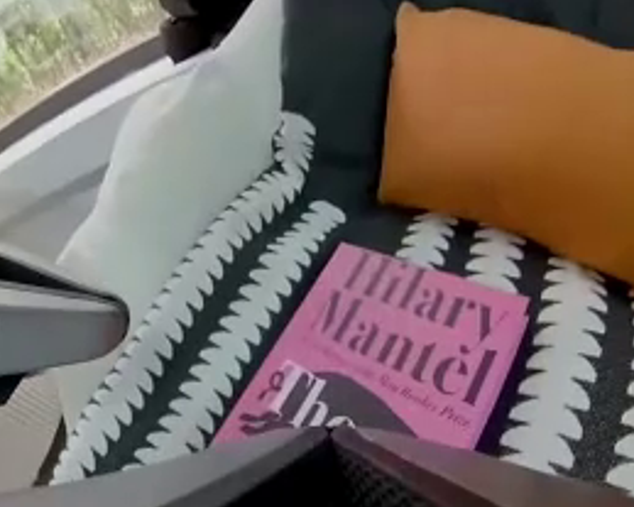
Between pixel [520, 172] and the cushion at pixel [615, 157], the one closer to the camera is the cushion at pixel [615, 157].
Comparing pixel [510, 18] with pixel [390, 398], the nearer to the camera is pixel [390, 398].
The depth at the book at pixel [395, 344] is two hundred forty-three millimetres.
In this image, the depth of pixel [414, 86] is roughly two hundred eighty-seven millimetres.
Pixel [532, 417] is at a depth of one hundred eighty-nine millimetres.
The direct distance between pixel [586, 84] and pixel [390, 398] works out to two hundred forty-two millimetres.
The segment joining the book at pixel [395, 344] and the cushion at pixel [615, 157] has a length of one hundred eighty-nine millimetres.
